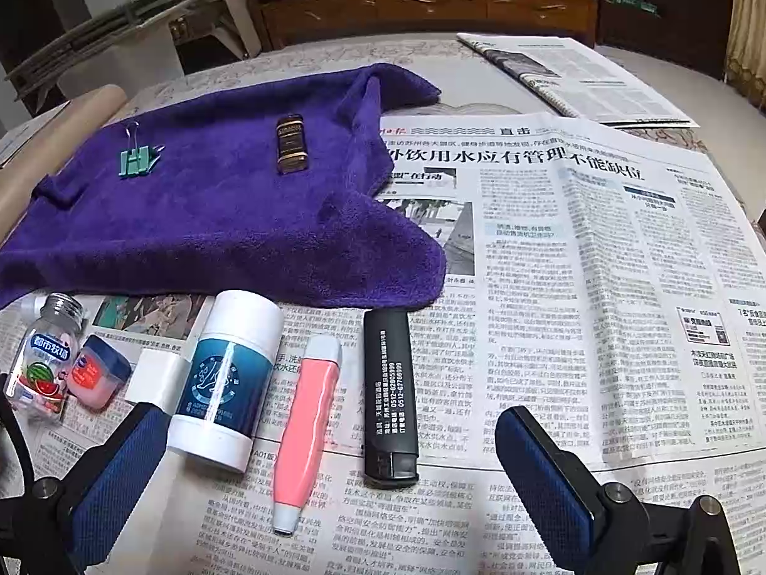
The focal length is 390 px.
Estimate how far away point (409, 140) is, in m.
0.277
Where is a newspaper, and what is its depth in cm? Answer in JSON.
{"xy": [611, 294], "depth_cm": 16.3}
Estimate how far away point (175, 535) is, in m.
0.139
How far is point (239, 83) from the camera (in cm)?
44.0
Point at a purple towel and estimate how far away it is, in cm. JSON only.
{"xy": [214, 220], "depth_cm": 25.4}
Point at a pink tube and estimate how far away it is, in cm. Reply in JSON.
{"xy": [298, 461], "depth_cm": 14.3}
